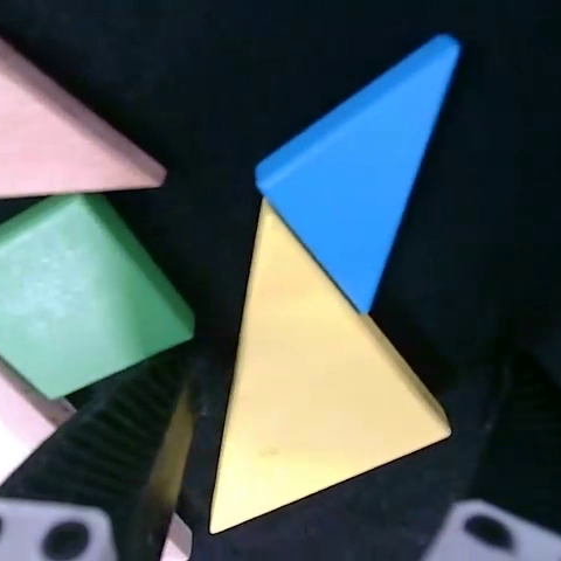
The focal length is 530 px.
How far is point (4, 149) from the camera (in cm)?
7.9
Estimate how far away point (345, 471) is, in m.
0.121
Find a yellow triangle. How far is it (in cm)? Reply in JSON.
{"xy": [311, 399], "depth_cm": 10.9}
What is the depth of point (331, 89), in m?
0.080
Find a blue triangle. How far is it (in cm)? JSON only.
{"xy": [357, 177], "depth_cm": 8.0}
